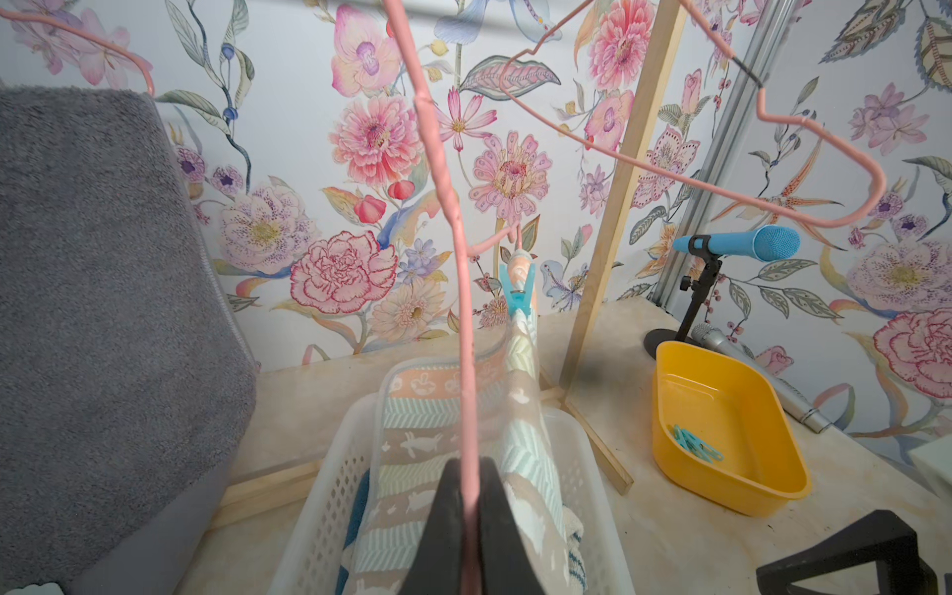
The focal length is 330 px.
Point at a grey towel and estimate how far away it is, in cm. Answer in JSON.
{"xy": [127, 368], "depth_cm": 28.2}
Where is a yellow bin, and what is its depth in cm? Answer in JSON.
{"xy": [715, 397], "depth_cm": 57.1}
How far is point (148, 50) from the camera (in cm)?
32.9
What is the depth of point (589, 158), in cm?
59.7
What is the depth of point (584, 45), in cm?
50.2
